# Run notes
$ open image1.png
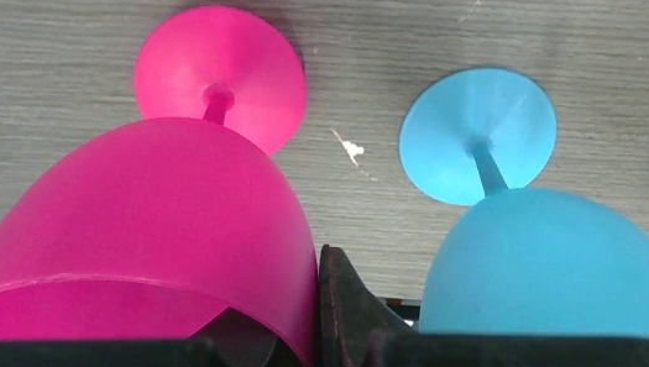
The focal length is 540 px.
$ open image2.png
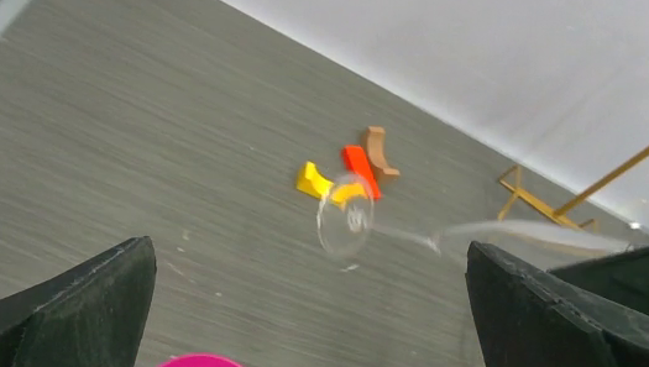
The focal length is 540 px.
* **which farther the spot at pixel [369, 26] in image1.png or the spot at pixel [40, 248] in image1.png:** spot at pixel [369, 26] in image1.png
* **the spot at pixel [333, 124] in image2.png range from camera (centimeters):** 71.4
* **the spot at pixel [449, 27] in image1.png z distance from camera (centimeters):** 23.1
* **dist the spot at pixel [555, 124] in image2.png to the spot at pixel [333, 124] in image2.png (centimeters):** 39.0
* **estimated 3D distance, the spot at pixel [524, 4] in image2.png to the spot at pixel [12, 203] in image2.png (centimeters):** 64.7
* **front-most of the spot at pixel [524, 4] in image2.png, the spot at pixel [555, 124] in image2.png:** spot at pixel [524, 4] in image2.png
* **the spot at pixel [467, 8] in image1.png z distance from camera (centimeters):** 22.6
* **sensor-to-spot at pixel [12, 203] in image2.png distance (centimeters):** 45.3
